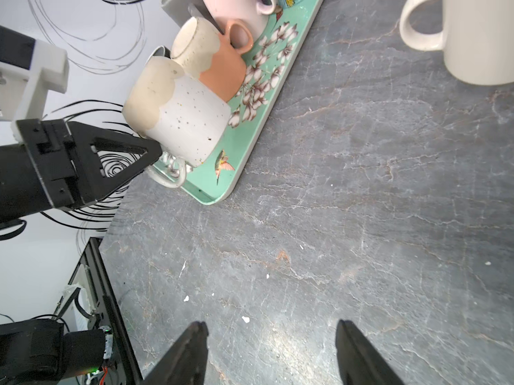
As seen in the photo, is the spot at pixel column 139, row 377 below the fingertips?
yes

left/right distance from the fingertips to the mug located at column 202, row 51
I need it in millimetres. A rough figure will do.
left: 95 mm

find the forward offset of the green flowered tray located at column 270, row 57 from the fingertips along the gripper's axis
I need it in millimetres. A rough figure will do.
approximately 360 mm

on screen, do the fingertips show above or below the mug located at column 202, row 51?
below

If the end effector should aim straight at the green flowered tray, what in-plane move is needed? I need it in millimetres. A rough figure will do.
right: 3 mm and up: 118 mm

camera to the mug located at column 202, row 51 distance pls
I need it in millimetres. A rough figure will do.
approximately 329 mm

